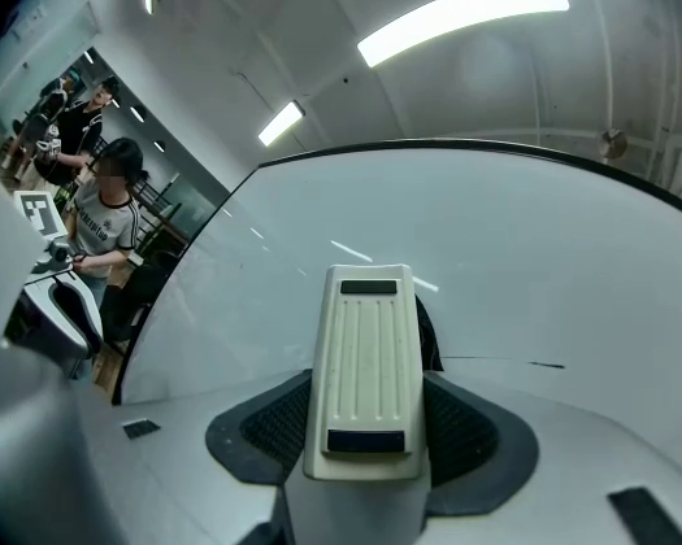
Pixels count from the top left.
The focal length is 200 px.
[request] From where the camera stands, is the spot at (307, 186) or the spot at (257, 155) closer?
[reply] the spot at (307, 186)
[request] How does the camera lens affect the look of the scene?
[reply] Wide-angle, with curved distortion
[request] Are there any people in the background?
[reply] Yes, there are people in the background on the left.
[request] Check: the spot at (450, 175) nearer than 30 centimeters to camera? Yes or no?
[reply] yes
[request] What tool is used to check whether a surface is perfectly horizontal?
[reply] A spirit level
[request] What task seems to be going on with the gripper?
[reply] The gripper seems to be holding or reaching for a pale ribbed object in front of a glossy white board, perhaps to wipe it.
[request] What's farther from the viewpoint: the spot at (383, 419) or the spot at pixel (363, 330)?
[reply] the spot at pixel (363, 330)
